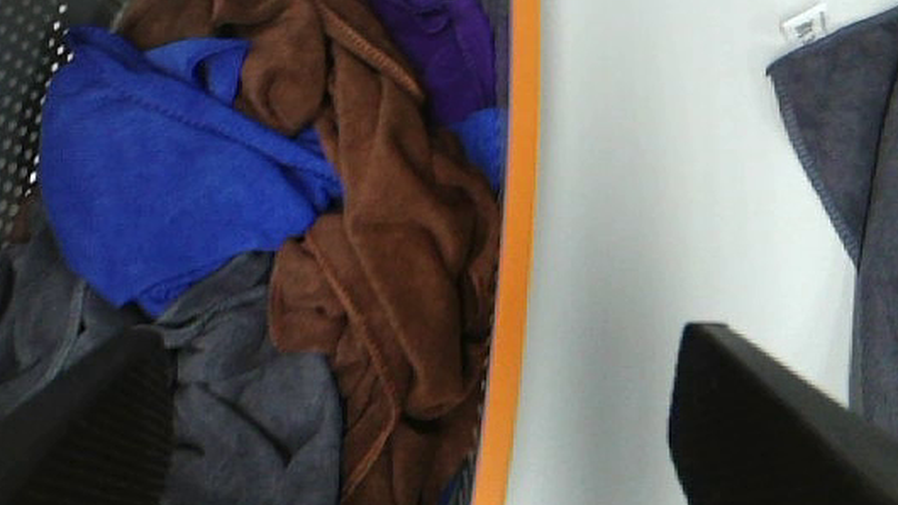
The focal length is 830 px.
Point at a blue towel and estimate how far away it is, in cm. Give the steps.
Pixel: (163, 185)
Opposite edges: (93, 27), (227, 261)
Apparent size = √((227 - 93)² + (261 - 27)²) = 270 px
Actual size ≈ 13.9 cm
Distance from the camera = focal length × actual size / apparent size = 830 × 13.9 / 270 = 42.7 cm
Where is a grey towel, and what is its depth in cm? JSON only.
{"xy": [871, 97], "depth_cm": 46.4}
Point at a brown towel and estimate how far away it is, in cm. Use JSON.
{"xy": [385, 287], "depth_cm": 37.7}
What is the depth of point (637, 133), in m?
0.470
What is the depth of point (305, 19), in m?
0.414
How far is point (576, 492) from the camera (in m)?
0.425
